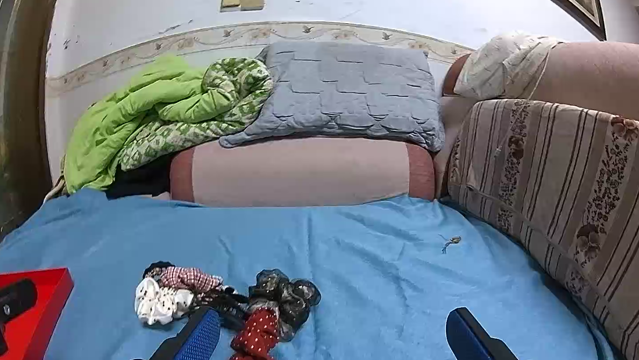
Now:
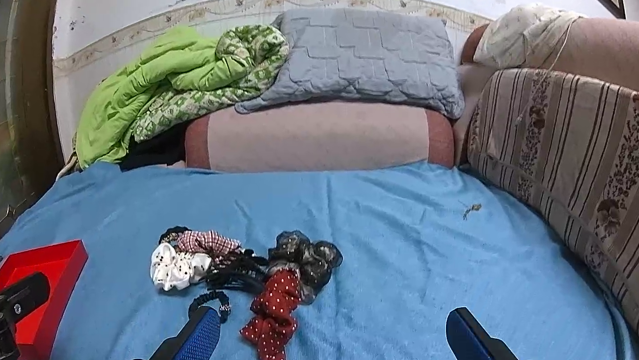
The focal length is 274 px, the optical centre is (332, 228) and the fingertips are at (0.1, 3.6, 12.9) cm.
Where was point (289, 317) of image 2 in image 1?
[267, 355]
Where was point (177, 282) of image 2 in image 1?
[161, 316]
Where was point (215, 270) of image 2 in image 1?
[197, 306]
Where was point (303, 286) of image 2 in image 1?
[282, 323]
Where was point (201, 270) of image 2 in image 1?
[184, 306]
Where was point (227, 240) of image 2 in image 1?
[209, 277]
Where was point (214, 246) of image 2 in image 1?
[196, 283]
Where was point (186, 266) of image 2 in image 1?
[169, 302]
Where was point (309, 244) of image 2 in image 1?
[288, 284]
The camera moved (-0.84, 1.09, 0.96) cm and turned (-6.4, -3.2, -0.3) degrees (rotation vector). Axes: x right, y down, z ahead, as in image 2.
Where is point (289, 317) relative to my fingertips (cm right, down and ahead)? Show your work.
Match in image 1: (267, 355)
Lens distortion: too large to triangulate
Depth by eye ≈ 23.9 cm
Right of the camera ≈ -4.0 cm
Down from the camera ≈ 8.0 cm
From the fingertips = (right, down, depth) − fingertips = (-4.0, 8.0, 23.9) − (0.1, 3.6, 12.9) = (-4.1, 4.4, 11.0) cm
Would closing now pinch that exact spot? no
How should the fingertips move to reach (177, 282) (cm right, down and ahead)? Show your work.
Match in image 1: (161, 316)
Lens distortion: too large to triangulate
Depth by eye ≈ 28.6 cm
Right of the camera ≈ -18.6 cm
Down from the camera ≈ 6.4 cm
From the fingertips = (right, down, depth) − fingertips = (-18.6, 6.4, 28.6) − (0.1, 3.6, 12.9) = (-18.7, 2.8, 15.7) cm
Would closing now pinch that exact spot? no
